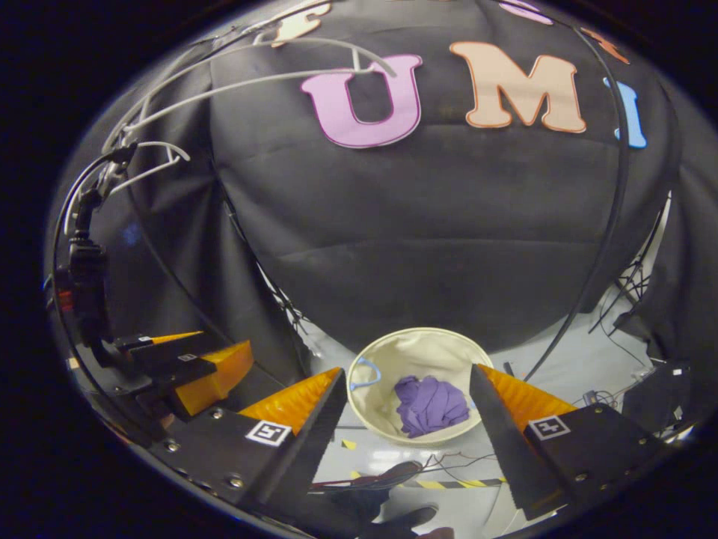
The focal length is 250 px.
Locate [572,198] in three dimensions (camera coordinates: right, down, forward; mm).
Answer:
(569, -237, 429)

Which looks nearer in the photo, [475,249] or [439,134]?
[439,134]

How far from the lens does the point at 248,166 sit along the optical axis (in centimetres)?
56.9

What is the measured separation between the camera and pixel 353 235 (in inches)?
26.32

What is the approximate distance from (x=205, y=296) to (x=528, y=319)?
1.191 m

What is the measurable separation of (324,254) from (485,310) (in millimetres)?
605

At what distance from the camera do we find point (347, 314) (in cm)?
87.5

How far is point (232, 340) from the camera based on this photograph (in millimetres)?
754

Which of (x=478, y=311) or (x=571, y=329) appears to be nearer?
(x=478, y=311)

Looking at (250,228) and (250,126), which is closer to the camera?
(250,126)

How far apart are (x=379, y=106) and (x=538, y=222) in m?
0.553

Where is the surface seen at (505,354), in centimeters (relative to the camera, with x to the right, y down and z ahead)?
(69.5, 47.7, 93.4)

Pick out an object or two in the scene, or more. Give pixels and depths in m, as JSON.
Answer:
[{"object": "hamper", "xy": [410, 348], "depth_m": 0.706}, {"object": "purple clothes", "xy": [431, 404], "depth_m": 0.693}]

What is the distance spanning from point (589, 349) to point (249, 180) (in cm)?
176.2

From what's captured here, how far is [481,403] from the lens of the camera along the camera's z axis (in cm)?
10.2

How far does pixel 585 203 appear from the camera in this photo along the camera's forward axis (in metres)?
0.418

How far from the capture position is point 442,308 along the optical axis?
79.6 cm

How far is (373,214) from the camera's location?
62.3 cm
